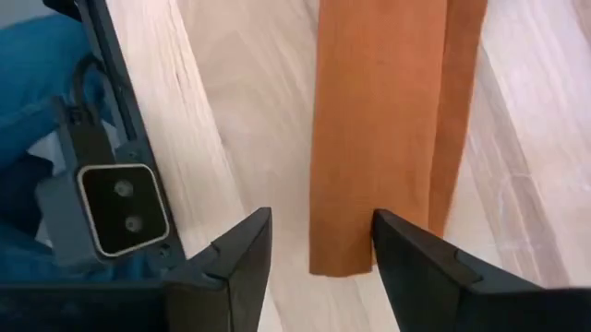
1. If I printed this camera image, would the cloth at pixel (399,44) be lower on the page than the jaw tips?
No.
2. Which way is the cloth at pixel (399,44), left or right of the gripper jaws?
It's right for the cloth at pixel (399,44).
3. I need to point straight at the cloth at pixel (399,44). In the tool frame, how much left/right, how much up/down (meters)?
Shift 0.029 m right and 0.059 m up.
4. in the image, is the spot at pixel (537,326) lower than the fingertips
Yes.
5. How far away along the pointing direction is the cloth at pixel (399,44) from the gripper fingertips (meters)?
0.030 m along the approach axis.
